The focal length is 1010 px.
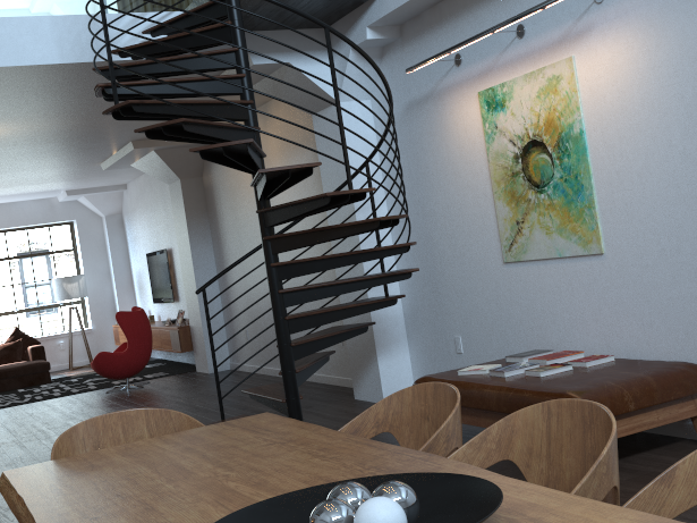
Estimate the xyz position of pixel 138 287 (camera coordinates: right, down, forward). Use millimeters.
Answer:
(-3617, 445, 17564)

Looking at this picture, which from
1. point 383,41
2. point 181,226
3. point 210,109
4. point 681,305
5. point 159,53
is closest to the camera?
point 681,305

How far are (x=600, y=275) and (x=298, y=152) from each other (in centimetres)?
470

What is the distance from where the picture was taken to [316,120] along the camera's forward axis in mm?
8823

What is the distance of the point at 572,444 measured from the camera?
2.68 meters

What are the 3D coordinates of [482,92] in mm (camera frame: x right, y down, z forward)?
(926, -1168, 6888)

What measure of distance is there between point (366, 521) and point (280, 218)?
4.91 meters

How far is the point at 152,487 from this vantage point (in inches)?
111

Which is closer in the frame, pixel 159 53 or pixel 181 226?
pixel 159 53

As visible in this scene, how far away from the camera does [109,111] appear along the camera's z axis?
20.9ft

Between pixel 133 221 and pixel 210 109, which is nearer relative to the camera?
pixel 210 109

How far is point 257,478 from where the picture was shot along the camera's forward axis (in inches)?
107

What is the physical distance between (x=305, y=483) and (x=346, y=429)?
97cm

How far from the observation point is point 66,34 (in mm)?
7491

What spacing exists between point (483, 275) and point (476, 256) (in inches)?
5.7

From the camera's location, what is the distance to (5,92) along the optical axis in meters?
8.22

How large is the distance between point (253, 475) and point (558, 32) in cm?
413

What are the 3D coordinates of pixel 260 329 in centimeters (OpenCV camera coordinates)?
(-104, 80, 1198)

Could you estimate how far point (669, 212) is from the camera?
17.7ft

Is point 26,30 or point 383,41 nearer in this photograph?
point 26,30

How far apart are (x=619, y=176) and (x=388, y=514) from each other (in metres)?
4.29

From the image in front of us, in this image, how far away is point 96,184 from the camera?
1664cm

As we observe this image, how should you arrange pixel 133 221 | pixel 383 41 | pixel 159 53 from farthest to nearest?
1. pixel 133 221
2. pixel 383 41
3. pixel 159 53
